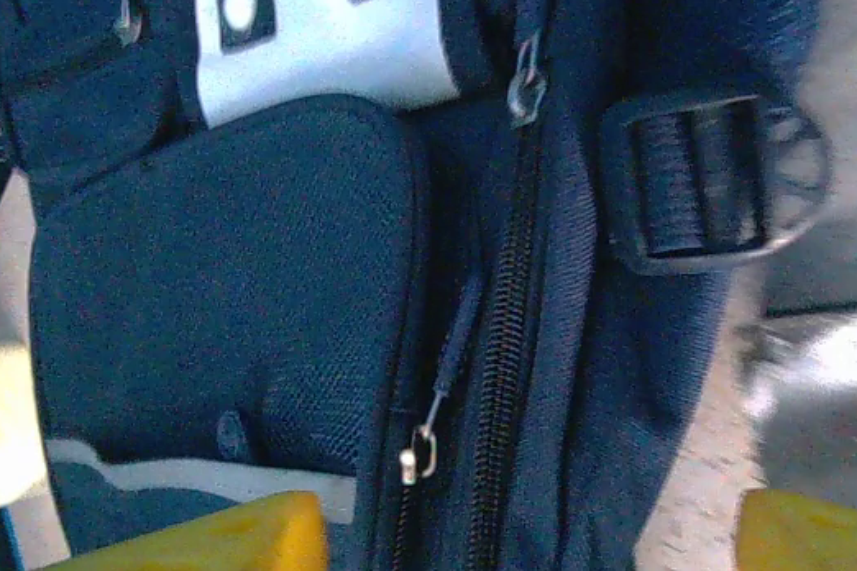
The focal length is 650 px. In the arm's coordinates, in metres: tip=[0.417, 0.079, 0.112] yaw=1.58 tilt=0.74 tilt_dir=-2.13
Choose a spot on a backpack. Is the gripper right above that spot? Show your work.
Backpack: pixel (406, 171)
Spot straight below the gripper: (747, 392)
Offset right in the image ≈ -0.059 m
Offset up in the image ≈ 0.056 m
Image right, in the arm's axes = (cos(yaw), sin(yaw)) = (cos(1.58), sin(1.58)) = (-0.009, 1.000)
Image up, in the arm's axes = (-sin(yaw), cos(yaw)) = (-1.000, -0.009)
Move = offset right × image right + offset up × image up = -0.059 × (-0.009, 1.000) + 0.056 × (-1.000, -0.009) = (-0.055, -0.060) m
Target = tip + move = (0.417, 0.079) + (-0.055, -0.060) = (0.362, 0.019) m
Length of the move = √((-0.055)² + (-0.060)²) = 0.081 m
Lined up (within 0.02 m)? 0.081 ≥ 0.02, so no
